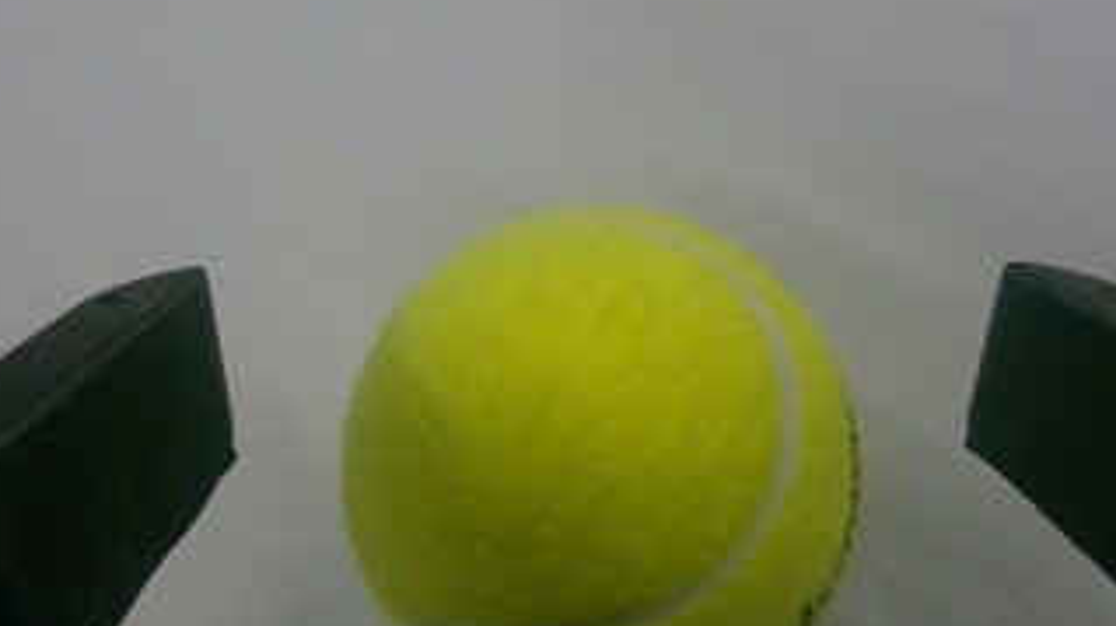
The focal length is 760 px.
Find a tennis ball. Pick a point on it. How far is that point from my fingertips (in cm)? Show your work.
Where the fingertips would meet: at (604, 351), depth ~ 11.2 cm
Tennis ball: at (603, 466), depth ~ 7.0 cm
Forward = object depth - fingertip depth = 7.0 - 11.2 = -4.2 cm
Right of the fingertips ~ -0.3 cm
Down from the fingertips ~ 0.8 cm
Distance = sqrt(forward**2 + right**2 + down**2) = sqrt((-4.2)**2 + (-0.3)**2 + 0.8**2) = 4.3 cm
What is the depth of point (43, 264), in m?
0.182
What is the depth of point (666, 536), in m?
0.070
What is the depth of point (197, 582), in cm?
14.5
